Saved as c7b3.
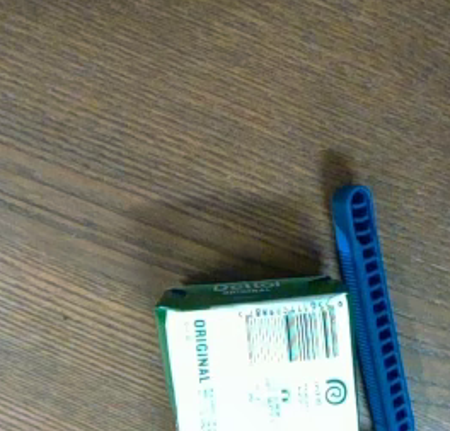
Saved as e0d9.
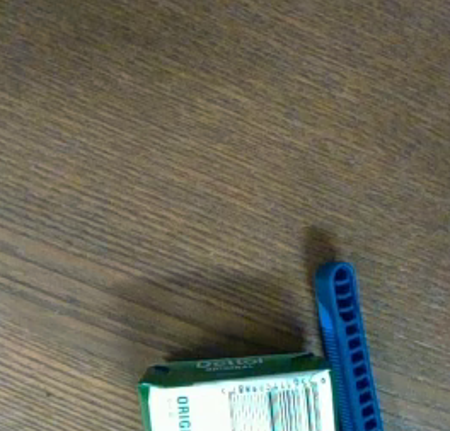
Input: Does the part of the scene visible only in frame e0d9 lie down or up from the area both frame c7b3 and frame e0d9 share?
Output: up
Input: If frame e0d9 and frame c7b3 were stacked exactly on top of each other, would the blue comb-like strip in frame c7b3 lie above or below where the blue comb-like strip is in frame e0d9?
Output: above
